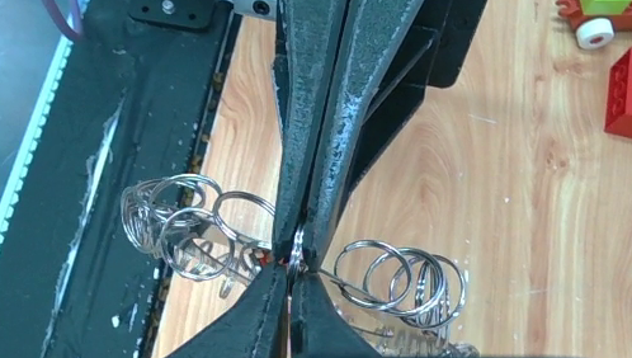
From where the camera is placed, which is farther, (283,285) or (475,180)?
(475,180)

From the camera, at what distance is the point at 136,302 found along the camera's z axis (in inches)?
15.05

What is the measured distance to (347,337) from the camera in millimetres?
94

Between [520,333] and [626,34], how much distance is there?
0.286m

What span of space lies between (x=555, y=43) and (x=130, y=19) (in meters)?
0.365

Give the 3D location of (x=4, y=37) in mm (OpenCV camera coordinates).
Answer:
(-258, -117, 455)

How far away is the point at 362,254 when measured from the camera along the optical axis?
1.321 feet

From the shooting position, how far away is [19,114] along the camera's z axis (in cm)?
42.9

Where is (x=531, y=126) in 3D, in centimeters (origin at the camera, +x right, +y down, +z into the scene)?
(17.6, -4.2, 44.8)

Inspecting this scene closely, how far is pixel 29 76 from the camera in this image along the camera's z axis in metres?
0.442

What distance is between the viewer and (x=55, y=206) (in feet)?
1.321

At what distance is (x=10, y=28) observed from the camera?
0.458 metres

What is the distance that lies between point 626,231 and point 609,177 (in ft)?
0.150

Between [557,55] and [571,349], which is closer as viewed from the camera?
[571,349]

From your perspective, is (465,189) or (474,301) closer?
(474,301)

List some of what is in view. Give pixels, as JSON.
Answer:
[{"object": "keyring", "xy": [400, 278]}]

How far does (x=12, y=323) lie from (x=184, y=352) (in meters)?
0.347

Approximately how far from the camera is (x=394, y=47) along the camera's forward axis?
12.8 centimetres
